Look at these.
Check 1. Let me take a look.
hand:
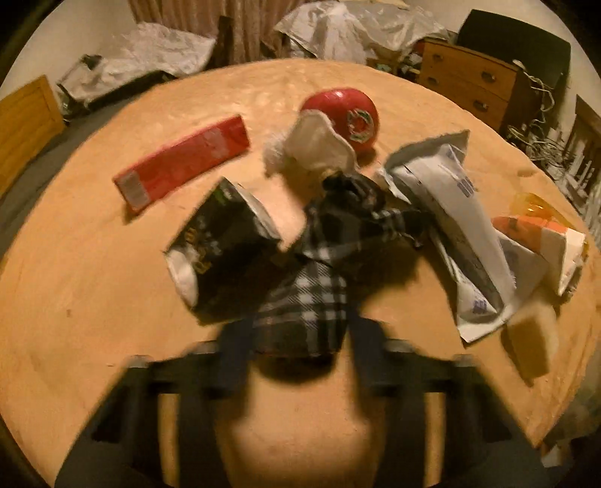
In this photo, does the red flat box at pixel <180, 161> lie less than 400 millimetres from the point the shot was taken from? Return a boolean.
true

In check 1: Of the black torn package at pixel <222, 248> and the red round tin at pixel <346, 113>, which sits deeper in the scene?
the red round tin

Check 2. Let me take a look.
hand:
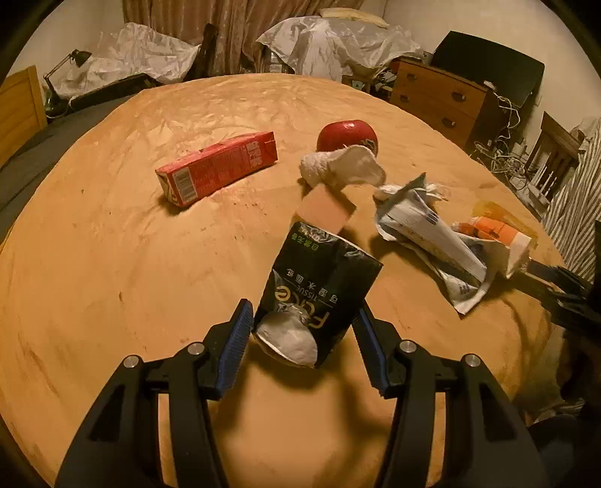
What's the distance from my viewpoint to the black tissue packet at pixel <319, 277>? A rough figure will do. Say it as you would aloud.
one hundred one millimetres

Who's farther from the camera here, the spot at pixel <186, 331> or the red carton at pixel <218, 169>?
the red carton at pixel <218, 169>

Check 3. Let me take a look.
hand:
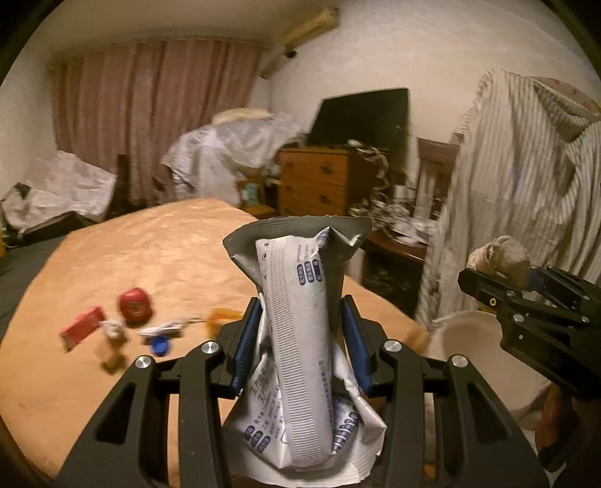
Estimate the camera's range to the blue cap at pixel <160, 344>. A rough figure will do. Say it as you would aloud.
three hundred twenty-seven millimetres

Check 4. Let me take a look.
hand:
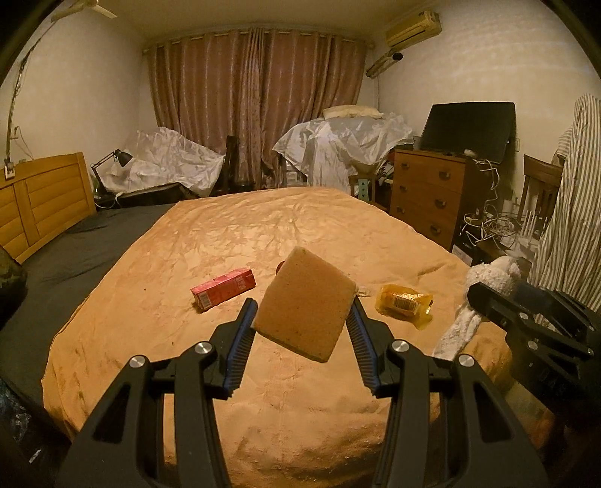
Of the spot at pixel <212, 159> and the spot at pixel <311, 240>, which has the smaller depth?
the spot at pixel <311, 240>

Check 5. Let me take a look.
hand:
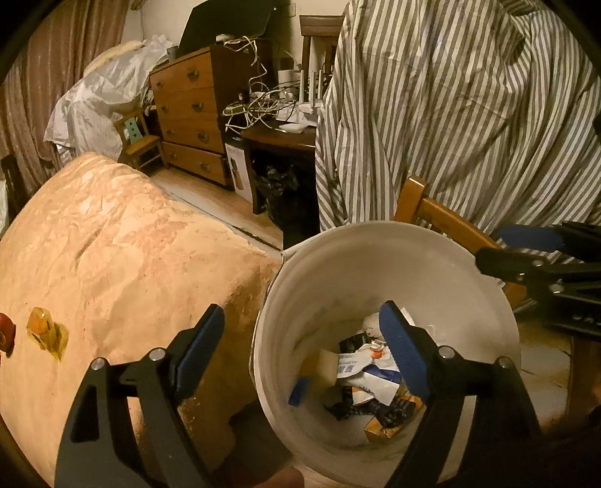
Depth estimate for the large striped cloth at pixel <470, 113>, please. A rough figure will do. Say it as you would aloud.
three hundred seventy-two millimetres

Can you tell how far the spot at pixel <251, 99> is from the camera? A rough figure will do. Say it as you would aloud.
eight hundred ninety-seven millimetres

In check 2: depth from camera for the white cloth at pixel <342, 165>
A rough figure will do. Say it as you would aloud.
one hundred seventy-one millimetres

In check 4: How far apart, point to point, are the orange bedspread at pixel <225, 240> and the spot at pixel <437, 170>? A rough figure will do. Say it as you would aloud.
one thousand three hundred fifty-five millimetres

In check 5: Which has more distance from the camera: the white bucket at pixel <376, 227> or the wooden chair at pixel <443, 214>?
the wooden chair

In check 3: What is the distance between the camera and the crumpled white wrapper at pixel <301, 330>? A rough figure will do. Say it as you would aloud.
eighty-one millimetres

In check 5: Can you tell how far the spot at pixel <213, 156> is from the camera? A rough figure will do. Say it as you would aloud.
one thousand one hundred forty-eight millimetres

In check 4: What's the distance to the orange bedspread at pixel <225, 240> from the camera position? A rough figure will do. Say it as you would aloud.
seven hundred forty-two millimetres

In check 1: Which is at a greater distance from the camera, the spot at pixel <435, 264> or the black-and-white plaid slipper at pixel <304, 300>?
the spot at pixel <435, 264>

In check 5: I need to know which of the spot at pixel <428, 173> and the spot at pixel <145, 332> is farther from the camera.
the spot at pixel <428, 173>

